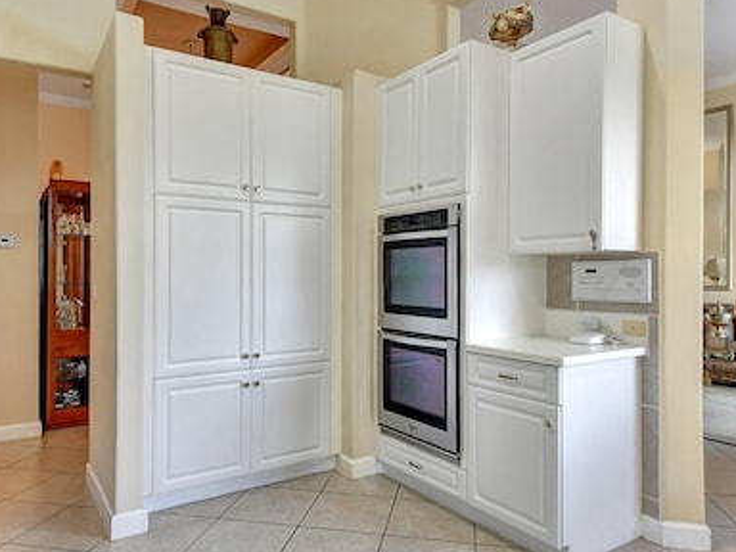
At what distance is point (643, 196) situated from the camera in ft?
8.49

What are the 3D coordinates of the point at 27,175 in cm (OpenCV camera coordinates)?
(-245, -73, 404)

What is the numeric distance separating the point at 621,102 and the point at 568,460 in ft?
5.04

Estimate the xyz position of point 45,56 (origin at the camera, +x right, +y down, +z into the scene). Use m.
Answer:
(-1.70, -1.15, 2.95)

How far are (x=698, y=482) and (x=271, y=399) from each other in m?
2.08

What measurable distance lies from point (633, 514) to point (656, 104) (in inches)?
71.8

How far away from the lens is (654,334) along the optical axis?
2541 millimetres

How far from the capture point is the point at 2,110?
3933 mm

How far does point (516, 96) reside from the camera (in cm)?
281

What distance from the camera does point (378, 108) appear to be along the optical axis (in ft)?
10.8

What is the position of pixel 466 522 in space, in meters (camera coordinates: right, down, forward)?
(0.47, 1.17, 2.73)

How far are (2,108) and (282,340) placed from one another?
8.85 ft

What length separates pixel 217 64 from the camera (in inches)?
115

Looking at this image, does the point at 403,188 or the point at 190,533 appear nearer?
the point at 190,533

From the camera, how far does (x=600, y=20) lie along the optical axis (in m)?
2.45

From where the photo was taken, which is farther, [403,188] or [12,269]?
[12,269]

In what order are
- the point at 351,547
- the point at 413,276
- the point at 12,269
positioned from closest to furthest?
the point at 351,547, the point at 413,276, the point at 12,269

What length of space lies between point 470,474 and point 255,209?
1723 mm

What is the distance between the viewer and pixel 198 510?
9.33 feet

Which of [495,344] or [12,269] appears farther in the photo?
[12,269]

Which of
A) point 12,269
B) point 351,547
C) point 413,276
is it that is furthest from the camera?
point 12,269

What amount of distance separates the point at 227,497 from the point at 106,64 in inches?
90.0

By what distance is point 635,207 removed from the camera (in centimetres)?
256
